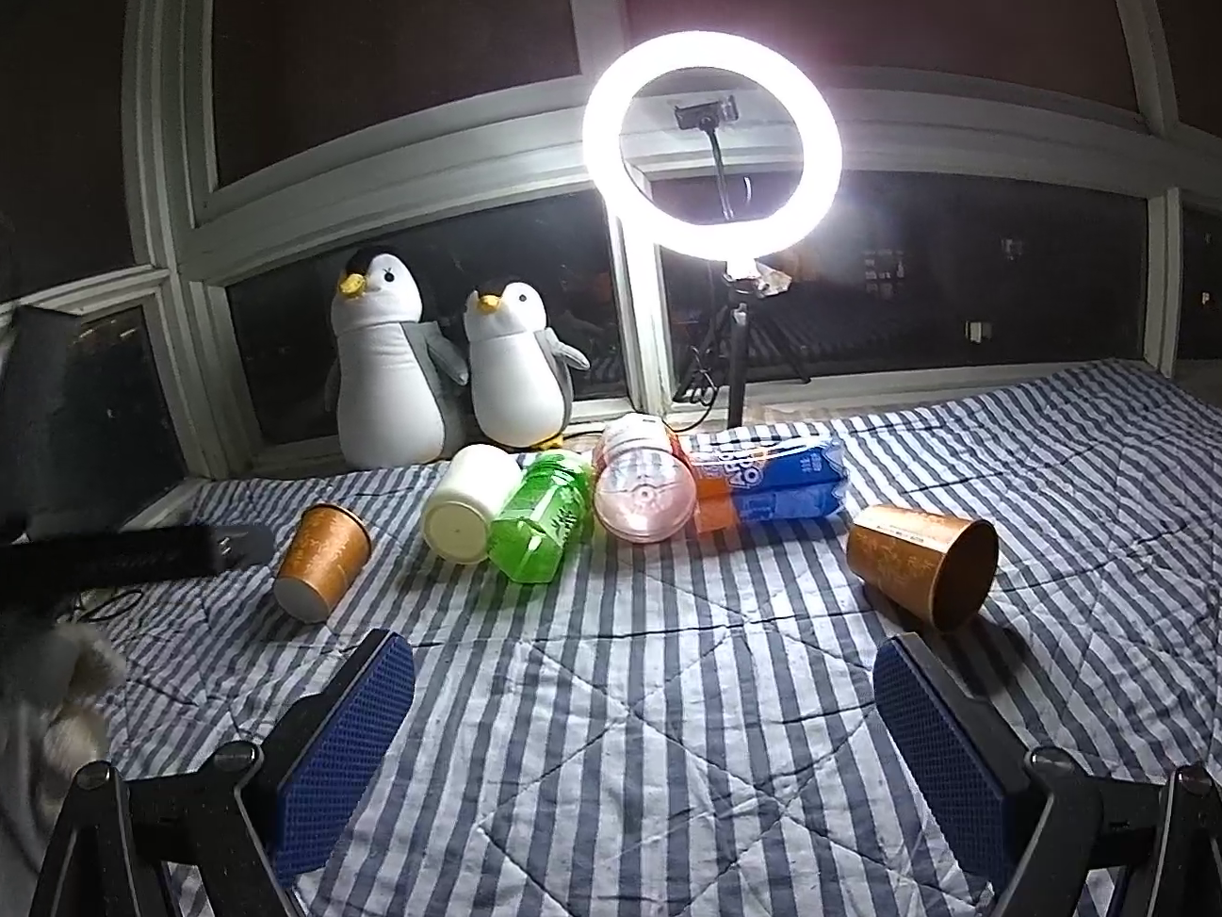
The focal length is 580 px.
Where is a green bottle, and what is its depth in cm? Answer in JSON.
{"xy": [546, 513], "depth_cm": 44.2}
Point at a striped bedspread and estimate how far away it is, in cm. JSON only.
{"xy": [641, 810], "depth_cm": 24.9}
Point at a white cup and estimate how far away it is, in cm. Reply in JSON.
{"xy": [484, 474], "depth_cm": 50.0}
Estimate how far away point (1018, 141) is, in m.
0.594
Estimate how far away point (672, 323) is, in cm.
76.6
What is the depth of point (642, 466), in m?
0.460
